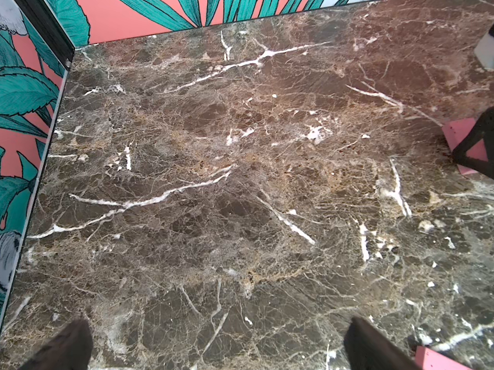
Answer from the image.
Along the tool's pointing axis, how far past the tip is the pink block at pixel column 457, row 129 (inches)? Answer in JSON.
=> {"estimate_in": 9.9}
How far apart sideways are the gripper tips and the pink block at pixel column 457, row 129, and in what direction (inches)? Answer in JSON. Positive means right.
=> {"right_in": 11.5}
